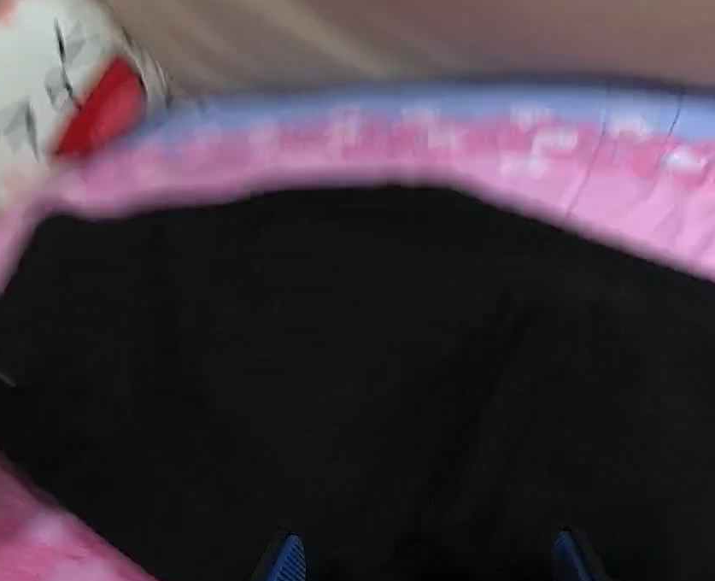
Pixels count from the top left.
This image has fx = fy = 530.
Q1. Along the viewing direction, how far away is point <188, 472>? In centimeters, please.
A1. 18

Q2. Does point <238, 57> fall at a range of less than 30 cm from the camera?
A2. No

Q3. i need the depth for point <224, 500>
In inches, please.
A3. 7

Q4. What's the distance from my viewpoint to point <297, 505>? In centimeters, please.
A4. 16

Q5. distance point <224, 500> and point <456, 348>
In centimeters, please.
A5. 10

